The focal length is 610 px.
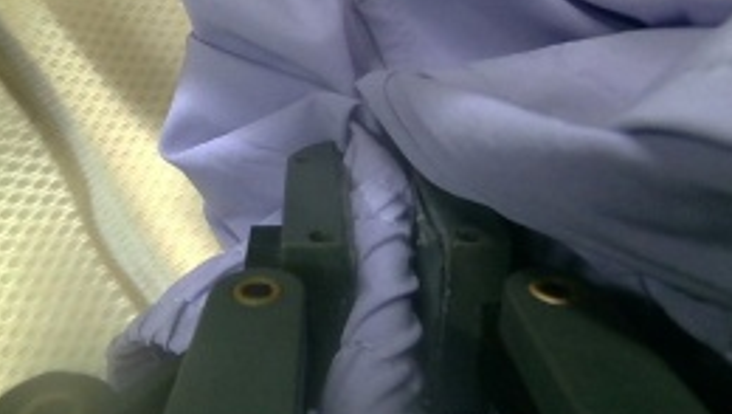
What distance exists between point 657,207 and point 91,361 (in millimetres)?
89

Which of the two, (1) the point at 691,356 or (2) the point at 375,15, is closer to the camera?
(1) the point at 691,356

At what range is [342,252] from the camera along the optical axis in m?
0.078

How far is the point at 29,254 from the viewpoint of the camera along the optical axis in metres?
0.128

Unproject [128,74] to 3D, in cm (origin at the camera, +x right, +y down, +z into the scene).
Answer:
(-5.9, -3.2, 14.4)

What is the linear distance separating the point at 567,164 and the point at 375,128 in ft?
0.138

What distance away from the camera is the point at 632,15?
0.095m

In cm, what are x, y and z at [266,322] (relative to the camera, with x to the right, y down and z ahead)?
(-1.1, 1.2, 6.5)

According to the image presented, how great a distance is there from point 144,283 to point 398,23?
6.7 centimetres

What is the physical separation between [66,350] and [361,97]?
71 mm

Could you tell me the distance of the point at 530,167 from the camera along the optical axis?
80 mm

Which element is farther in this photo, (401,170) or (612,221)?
(401,170)

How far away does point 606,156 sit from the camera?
2.83 inches

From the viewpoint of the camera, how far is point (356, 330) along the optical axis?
0.081 metres

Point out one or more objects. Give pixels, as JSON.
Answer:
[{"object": "lilac garment", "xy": [564, 43]}]

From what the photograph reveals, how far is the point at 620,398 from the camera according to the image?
60 mm

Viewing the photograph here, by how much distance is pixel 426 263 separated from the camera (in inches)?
3.36

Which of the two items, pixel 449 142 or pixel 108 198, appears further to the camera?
pixel 108 198
